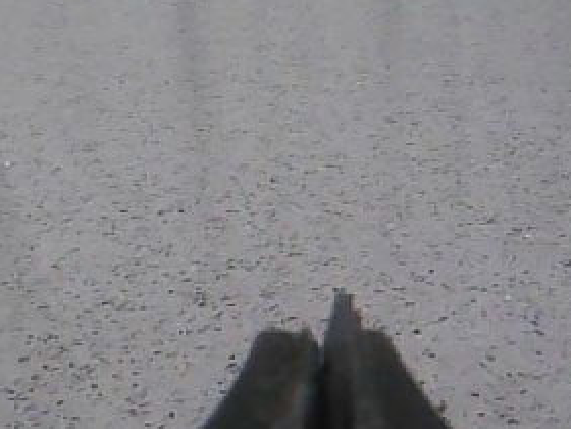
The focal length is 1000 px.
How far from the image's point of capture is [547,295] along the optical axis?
288 mm

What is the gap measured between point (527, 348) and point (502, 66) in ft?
0.768

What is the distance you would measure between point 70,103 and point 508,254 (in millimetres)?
243

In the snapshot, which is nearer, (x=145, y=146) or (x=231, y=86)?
(x=145, y=146)

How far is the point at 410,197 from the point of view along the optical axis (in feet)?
1.154

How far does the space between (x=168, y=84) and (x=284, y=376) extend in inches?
15.42

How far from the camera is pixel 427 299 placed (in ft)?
0.954

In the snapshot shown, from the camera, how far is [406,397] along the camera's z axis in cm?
10.1

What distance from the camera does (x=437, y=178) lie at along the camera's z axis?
0.364 meters

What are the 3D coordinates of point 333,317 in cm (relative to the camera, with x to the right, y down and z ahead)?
(0.6, 1.3, 12.5)

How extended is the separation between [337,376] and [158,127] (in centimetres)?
33.2

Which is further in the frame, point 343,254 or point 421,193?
point 421,193

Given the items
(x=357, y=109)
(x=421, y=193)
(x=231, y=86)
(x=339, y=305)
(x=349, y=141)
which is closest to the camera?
(x=339, y=305)

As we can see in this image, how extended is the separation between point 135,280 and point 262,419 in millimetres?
223

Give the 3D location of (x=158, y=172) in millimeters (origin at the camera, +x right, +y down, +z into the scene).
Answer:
(-49, -16, 390)

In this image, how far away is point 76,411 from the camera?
25.8 centimetres

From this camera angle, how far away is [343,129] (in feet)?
1.359

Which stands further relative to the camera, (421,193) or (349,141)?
(349,141)

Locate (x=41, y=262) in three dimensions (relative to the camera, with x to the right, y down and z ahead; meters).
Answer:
(-0.079, 0.015, 0.331)

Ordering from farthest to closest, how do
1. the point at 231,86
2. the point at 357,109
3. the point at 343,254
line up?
1. the point at 231,86
2. the point at 357,109
3. the point at 343,254

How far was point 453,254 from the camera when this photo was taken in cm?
31.2

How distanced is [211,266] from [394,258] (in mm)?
58

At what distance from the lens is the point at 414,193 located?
1.165 feet
